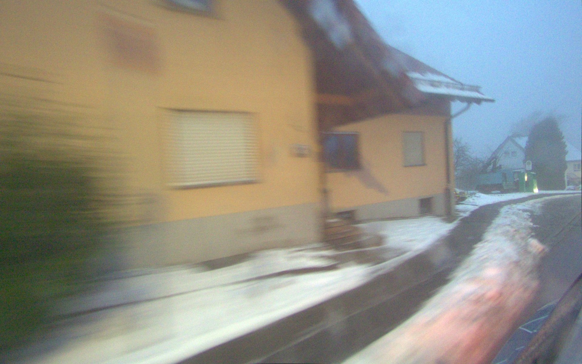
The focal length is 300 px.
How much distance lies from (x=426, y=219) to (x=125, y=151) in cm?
933

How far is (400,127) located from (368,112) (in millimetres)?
4212

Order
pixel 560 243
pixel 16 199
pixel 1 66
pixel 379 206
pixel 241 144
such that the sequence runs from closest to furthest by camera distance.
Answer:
pixel 16 199 < pixel 1 66 < pixel 241 144 < pixel 560 243 < pixel 379 206

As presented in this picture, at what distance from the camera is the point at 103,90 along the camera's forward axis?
435 centimetres

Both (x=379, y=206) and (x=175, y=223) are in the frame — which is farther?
(x=379, y=206)

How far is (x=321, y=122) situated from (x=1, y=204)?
308 inches

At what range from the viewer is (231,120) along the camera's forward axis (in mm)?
5342

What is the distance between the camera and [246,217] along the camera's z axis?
542 centimetres

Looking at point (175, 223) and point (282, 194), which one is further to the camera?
point (282, 194)

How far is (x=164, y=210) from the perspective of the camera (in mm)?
4789

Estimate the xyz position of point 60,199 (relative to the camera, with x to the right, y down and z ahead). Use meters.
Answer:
(-1.66, 0.15, 2.20)

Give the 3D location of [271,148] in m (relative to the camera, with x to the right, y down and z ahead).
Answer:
(-0.30, -0.55, 5.66)

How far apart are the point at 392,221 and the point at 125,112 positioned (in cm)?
799

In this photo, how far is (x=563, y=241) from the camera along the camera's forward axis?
7750 millimetres

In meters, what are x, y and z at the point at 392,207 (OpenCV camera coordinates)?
(3.71, 1.00, 10.63)

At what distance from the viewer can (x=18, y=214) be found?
2125 millimetres

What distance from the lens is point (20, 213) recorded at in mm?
2153

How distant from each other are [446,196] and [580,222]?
14.9 feet

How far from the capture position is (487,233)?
771cm

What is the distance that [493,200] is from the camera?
61.3ft

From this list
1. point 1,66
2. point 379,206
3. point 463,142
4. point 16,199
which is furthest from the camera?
point 463,142

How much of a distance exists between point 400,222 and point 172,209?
6.93 metres

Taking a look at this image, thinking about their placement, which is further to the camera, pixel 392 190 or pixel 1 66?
pixel 392 190
